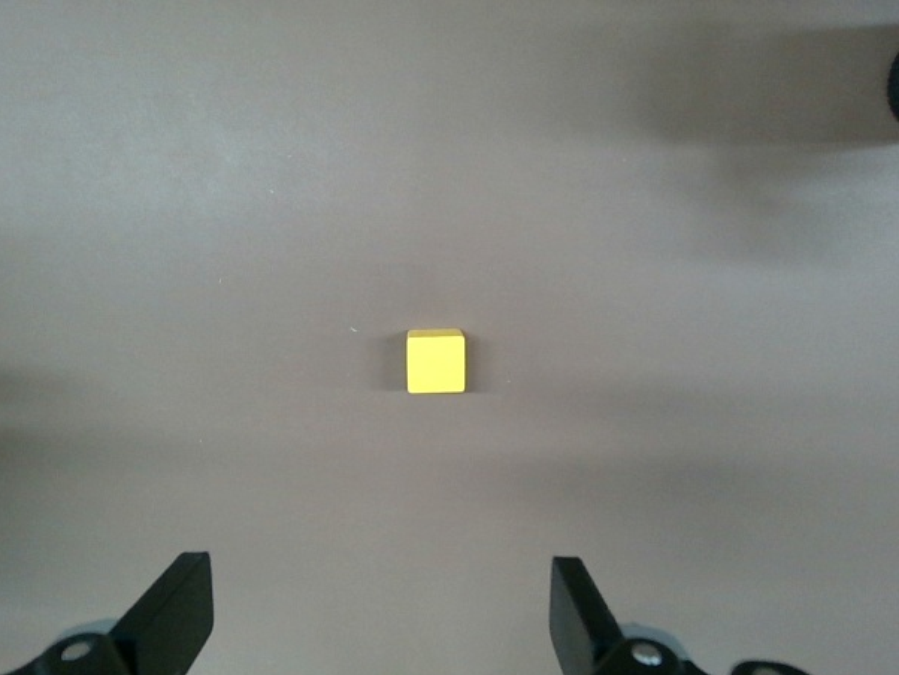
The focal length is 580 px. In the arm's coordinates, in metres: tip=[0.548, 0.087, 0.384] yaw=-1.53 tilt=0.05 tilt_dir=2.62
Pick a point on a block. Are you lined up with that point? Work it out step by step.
Block: at (436, 362)
Going straight down, the gripper lands at: (419, 366)
Gap right in the image ≈ 0.015 m
Gap up in the image ≈ 0.003 m
Image right, in the arm's axes = (cos(yaw), sin(yaw)) = (cos(-1.53), sin(-1.53)) = (0.041, -0.999)
Image up, in the arm's axes = (-sin(yaw), cos(yaw)) = (0.999, 0.041)
Move = gap right × image right + gap up × image up = 0.015 × (0.041, -0.999) + 0.003 × (0.999, 0.041) = (0.004, -0.015) m
New position = tip + move = (0.548, 0.087) + (0.004, -0.015) = (0.552, 0.072) m
Length of the move = √(0.004² + (-0.015)²) = 0.016 m
Lined up (within 0.02 m)? 0.016 < 0.02, so yes
